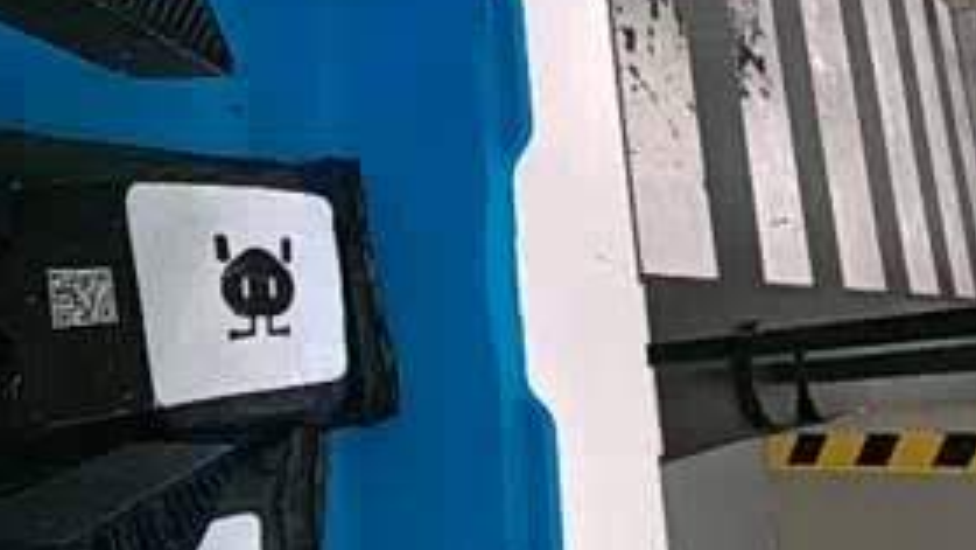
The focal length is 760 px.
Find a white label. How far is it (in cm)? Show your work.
Position in the image: (232, 243)
Edge pixels: (226, 188), (256, 389)
Apparent size = sqrt((256 - 226)^2 + (389 - 188)^2) = 203 px
Actual size ≈ 5.3 cm
Depth = focal length * actual size / apparent size = 760 * 5.3 / 203 = 19.8 cm
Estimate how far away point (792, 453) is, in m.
2.15
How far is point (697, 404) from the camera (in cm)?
198.0
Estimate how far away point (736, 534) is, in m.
1.99
